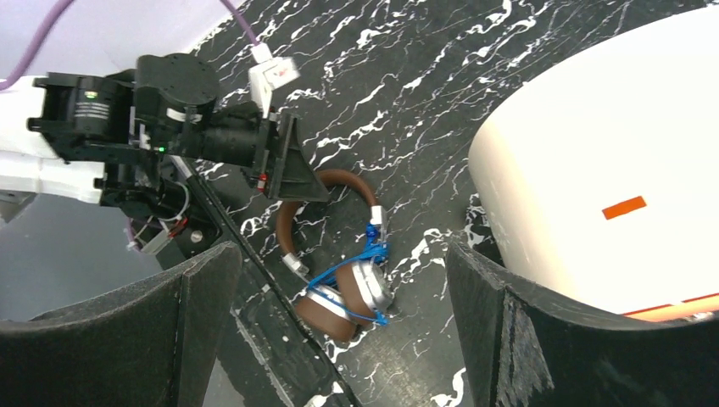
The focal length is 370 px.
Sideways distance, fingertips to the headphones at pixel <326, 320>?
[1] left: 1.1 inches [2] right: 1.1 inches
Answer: [1]
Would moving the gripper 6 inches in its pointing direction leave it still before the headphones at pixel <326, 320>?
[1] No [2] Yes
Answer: [1]
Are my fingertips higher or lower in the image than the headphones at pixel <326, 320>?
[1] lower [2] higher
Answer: [2]
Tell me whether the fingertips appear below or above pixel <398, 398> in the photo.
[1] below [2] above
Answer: [2]
